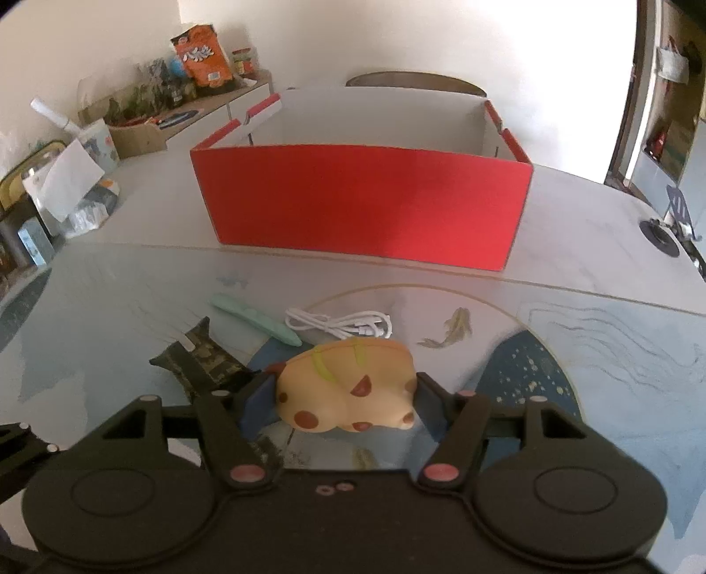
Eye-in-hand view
What's the spatial distance between the spot at (x=501, y=198) and the spot at (x=363, y=216)? Use centimeters. Roughly is fine. Say it as you would aloud.
Eleven centimetres
how far away is the spot at (x=363, y=216) from the camera in this shot
Use centimeters. Roughly is fine. Say it as you would aloud.
Twenty-five centimetres
Judge whether the spot at (x=377, y=418) lies more than 30 centimetres away from the camera.
No
